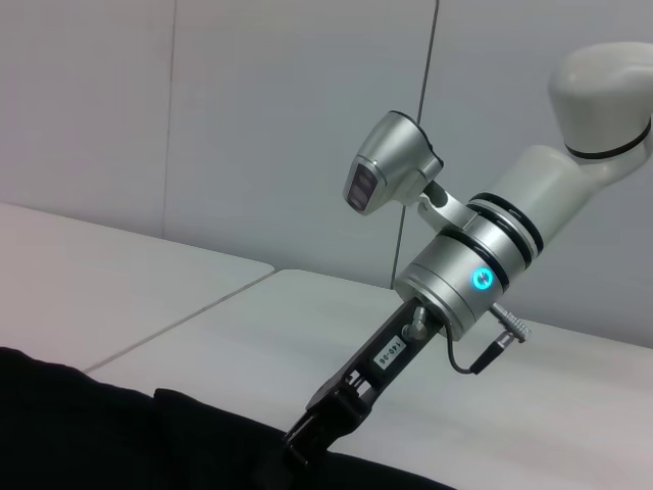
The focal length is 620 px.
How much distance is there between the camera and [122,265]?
82.9 centimetres

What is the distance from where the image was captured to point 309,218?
923 mm

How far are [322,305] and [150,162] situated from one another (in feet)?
1.31

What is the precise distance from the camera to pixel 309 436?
1.289 feet

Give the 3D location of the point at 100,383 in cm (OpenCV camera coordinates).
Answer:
(-17.5, 10.8, 50.1)

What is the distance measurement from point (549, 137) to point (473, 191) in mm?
115

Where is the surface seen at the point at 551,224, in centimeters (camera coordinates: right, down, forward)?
(15.9, -1.7, 43.0)

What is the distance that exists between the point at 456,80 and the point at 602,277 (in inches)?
12.54

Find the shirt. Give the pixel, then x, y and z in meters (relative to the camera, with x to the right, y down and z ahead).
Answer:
[101, 430], at (-0.153, 0.127, 0.440)

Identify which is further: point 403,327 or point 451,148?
point 451,148

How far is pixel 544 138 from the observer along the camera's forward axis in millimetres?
808

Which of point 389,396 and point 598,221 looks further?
point 598,221

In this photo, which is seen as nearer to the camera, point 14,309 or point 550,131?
point 14,309

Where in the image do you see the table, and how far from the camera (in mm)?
[204,316], 687 mm

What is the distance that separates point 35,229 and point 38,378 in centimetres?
51.0

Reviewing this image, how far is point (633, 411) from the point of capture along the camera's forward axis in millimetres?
585

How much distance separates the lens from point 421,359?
2.114 feet

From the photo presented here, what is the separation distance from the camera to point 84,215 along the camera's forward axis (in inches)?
40.92

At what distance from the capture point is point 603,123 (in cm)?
42.5
